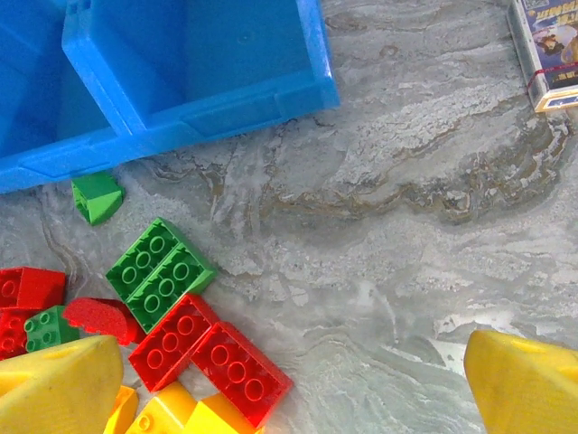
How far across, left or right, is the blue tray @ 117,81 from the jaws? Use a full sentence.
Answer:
Relative to the jaws, the side-to-side position of the blue tray @ 117,81 is 4.6 inches to the left.
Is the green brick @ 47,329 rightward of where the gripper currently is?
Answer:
nope
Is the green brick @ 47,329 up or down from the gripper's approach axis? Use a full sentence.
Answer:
In the gripper frame, the vertical direction toward the green brick @ 47,329 is down.
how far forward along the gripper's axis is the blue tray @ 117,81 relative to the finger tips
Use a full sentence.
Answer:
In the pointing direction, the distance still to close between the jaws and the blue tray @ 117,81 is 7.3 inches.
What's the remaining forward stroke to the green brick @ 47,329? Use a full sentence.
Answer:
The forward distance from the fingertips along the approach axis to the green brick @ 47,329 is 5.8 inches.
